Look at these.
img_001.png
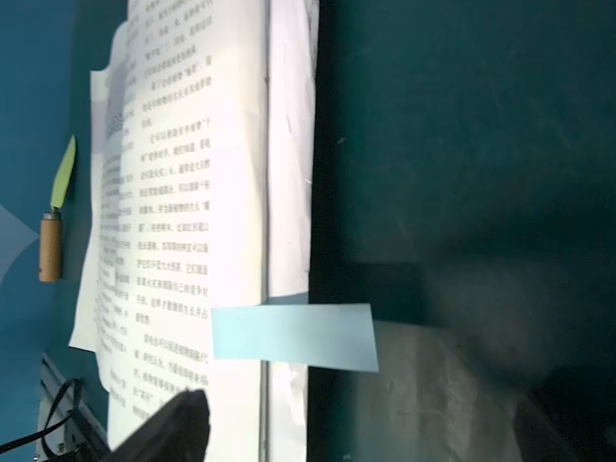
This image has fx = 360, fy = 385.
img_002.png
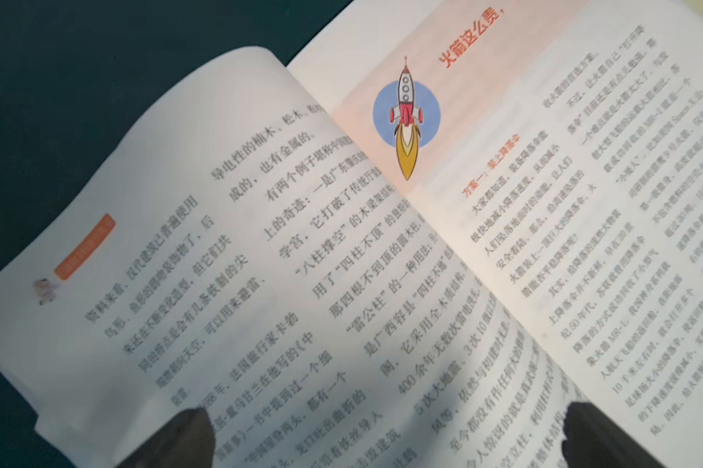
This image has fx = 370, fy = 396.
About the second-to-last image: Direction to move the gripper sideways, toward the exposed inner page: left.
